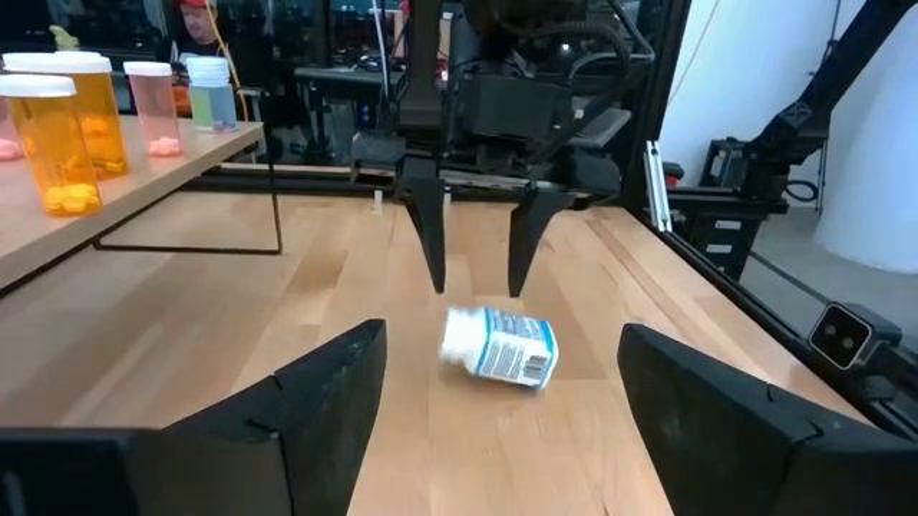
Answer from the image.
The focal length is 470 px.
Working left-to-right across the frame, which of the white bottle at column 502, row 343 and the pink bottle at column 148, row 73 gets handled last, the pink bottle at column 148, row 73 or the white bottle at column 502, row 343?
The white bottle
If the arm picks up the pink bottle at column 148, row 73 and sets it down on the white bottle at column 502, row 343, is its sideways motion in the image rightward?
Yes
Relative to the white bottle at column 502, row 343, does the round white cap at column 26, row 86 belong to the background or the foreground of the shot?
The foreground
